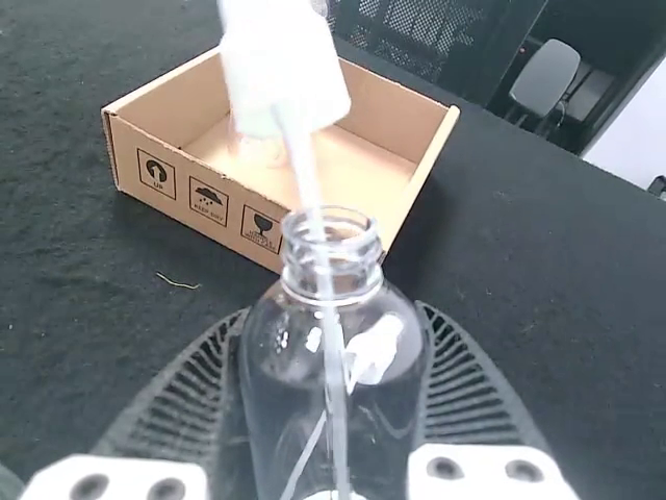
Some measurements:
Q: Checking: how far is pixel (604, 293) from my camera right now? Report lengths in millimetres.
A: 288 mm
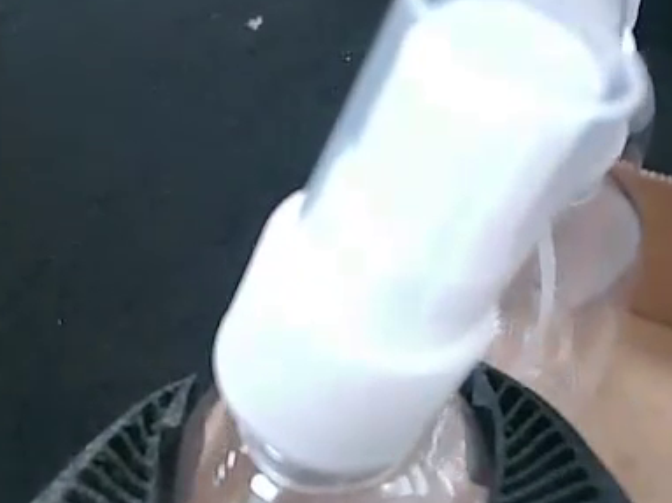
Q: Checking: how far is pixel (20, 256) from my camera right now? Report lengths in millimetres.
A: 264 mm
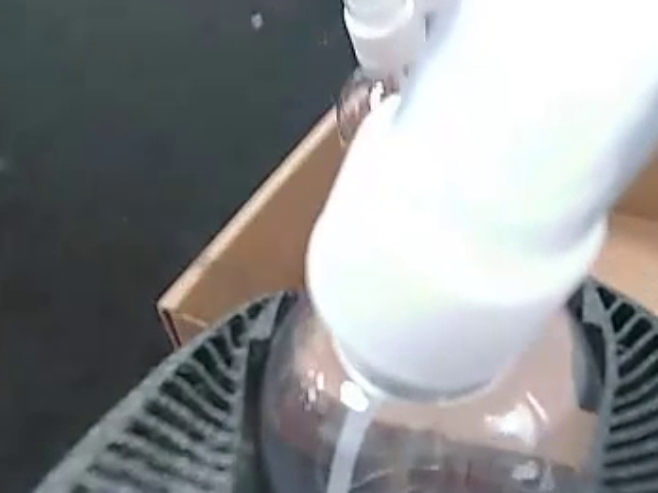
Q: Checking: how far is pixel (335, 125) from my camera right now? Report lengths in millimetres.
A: 329 mm
